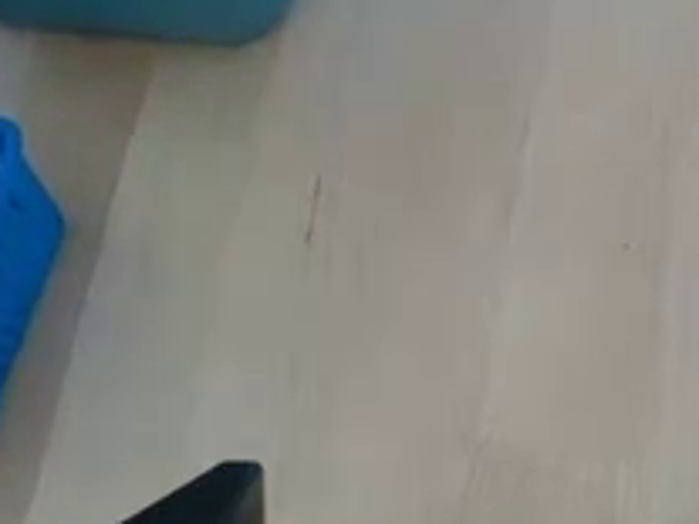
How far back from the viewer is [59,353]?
0.374 m

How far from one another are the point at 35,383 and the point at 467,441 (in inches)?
5.88

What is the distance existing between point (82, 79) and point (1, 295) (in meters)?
0.095

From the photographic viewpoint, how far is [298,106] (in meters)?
0.380

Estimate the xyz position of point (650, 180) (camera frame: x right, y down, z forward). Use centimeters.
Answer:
(9.4, -2.5, 33.7)

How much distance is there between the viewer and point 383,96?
0.373 meters

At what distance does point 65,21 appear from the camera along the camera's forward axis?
1.300 ft

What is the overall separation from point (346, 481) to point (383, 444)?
0.016m

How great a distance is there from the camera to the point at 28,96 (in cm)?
41.3

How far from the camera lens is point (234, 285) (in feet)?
1.197

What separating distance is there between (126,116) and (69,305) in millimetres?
71

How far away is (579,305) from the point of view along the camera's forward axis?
33.0 cm

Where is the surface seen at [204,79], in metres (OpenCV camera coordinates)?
(-0.051, -0.064, 0.395)

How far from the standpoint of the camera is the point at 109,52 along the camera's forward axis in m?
0.410

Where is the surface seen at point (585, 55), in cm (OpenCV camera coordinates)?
(7.8, -6.7, 35.7)

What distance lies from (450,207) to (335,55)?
72mm

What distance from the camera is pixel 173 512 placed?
92mm
